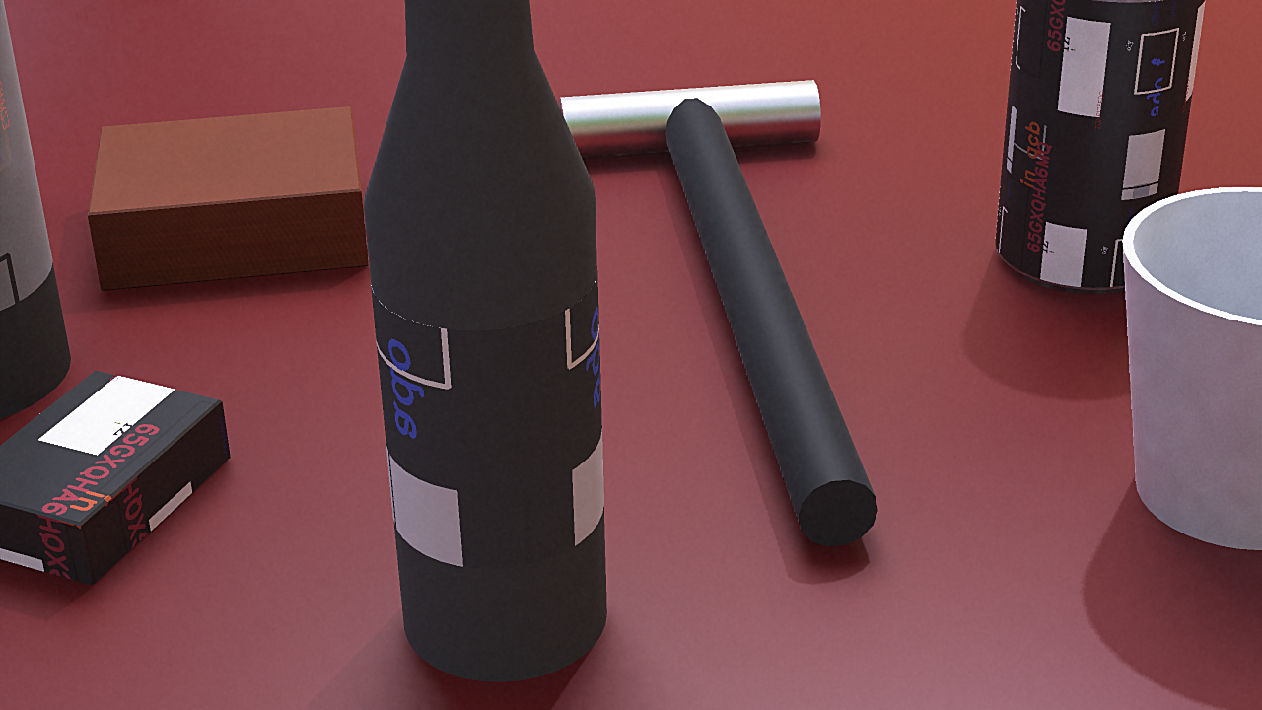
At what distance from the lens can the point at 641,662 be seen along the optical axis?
0.566 metres

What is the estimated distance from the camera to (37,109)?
0.907 meters

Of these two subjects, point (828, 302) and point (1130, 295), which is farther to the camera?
point (828, 302)

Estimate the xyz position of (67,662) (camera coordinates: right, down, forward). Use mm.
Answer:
(-162, 88, 570)

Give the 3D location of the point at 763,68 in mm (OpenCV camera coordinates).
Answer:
(63, -135, 935)

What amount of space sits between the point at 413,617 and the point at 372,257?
4.47 inches

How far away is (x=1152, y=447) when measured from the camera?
60.9 centimetres

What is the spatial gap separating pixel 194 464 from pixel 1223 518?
1.060 ft

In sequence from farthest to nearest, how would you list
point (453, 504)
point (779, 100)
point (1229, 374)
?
point (779, 100) > point (1229, 374) > point (453, 504)

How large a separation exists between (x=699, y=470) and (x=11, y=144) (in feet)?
0.822

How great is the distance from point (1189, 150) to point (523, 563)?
1.430 feet

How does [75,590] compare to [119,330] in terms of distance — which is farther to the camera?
[119,330]

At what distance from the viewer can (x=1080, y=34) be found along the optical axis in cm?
69.1

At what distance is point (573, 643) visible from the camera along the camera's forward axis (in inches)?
22.17

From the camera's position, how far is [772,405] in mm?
644

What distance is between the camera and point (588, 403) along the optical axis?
1.743 ft

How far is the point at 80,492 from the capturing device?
1.974 feet
